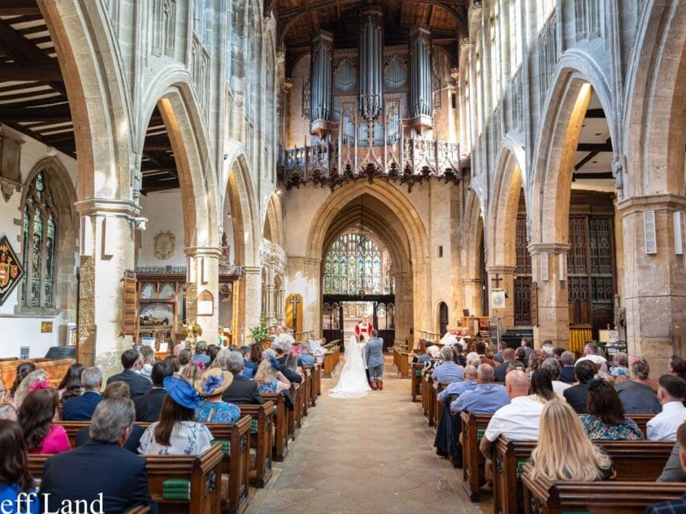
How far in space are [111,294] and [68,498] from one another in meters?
5.46

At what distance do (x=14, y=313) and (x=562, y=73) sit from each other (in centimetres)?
1206

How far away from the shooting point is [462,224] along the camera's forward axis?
21782mm

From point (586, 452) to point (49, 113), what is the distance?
37.9ft

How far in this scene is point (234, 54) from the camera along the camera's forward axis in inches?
601

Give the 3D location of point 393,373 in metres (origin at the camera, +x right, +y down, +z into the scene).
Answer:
(1.55, 3.54, 17.97)

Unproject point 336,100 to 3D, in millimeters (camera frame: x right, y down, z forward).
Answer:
(-251, -5776, 21781)

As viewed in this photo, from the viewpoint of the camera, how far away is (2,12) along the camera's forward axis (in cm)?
764

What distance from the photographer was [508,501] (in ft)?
12.9

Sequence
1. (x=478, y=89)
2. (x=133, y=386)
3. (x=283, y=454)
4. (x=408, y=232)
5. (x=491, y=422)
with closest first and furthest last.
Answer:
(x=491, y=422)
(x=133, y=386)
(x=283, y=454)
(x=478, y=89)
(x=408, y=232)

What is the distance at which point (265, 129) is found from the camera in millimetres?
18133

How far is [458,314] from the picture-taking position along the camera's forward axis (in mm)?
21393

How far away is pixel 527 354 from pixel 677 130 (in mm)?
3650

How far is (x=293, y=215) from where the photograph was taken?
2260 cm

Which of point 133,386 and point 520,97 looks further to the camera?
point 520,97

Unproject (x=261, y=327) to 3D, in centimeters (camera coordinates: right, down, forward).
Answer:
(-197, 170, 1424)

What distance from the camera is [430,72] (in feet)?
69.7

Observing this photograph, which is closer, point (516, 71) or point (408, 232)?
point (516, 71)

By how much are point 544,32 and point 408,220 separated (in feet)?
36.3

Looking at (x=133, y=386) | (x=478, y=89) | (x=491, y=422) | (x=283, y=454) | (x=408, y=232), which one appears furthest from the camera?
(x=408, y=232)

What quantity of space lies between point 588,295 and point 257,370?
15203 millimetres

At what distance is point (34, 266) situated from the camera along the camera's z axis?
13872 millimetres

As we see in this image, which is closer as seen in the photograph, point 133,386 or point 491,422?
point 491,422
